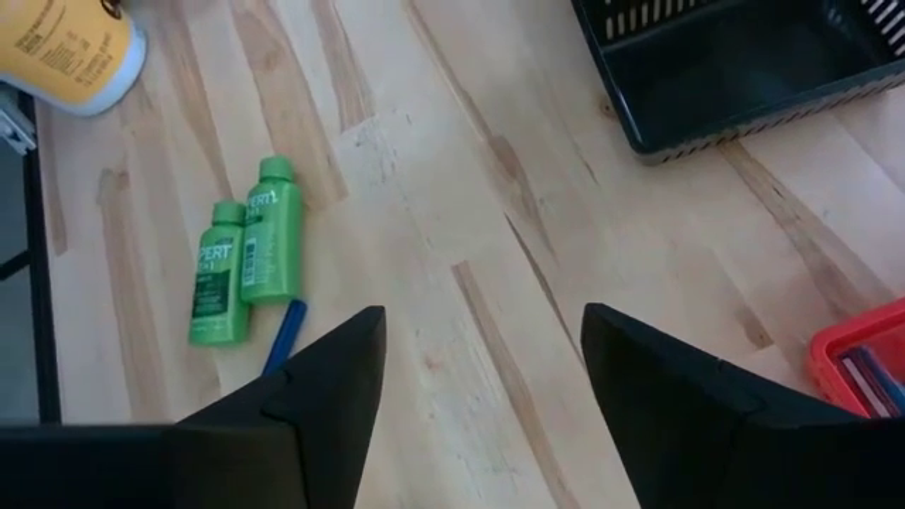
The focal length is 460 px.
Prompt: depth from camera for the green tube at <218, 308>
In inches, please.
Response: 11.5 inches

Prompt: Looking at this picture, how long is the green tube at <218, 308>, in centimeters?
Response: 9.8 centimeters

